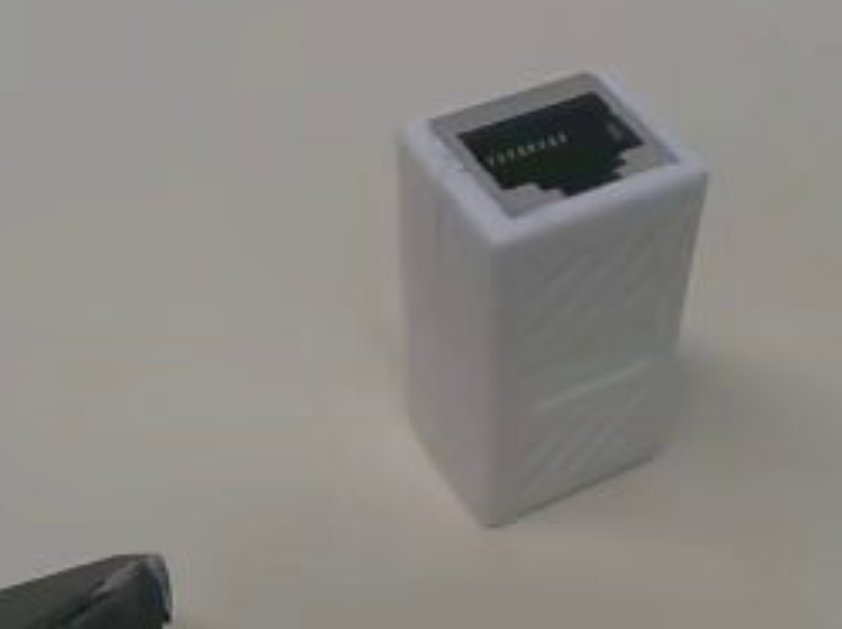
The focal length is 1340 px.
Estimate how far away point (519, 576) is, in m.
0.12
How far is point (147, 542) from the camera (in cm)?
11.6
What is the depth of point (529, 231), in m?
0.10
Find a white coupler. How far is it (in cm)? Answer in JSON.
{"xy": [552, 289], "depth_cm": 10.1}
